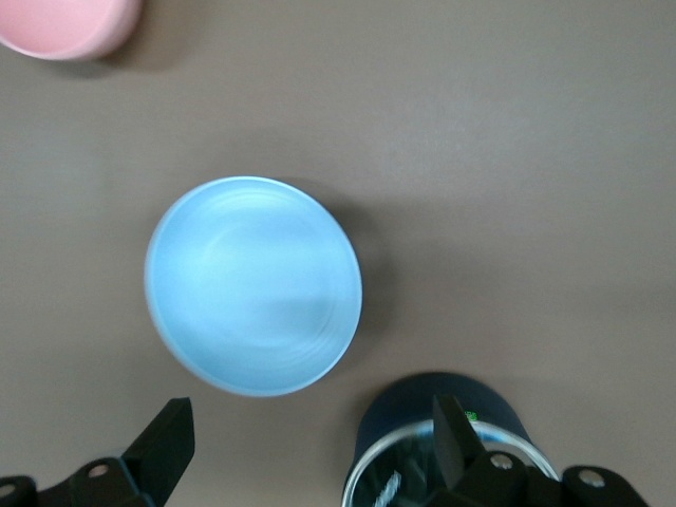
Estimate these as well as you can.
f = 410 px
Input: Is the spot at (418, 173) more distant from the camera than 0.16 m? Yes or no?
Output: yes
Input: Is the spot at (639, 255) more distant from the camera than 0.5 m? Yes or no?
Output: no
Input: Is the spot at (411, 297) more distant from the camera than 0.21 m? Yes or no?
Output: yes
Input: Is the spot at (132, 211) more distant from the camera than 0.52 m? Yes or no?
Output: no
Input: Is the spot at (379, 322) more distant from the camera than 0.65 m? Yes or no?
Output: no
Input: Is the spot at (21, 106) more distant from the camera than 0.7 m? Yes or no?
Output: no
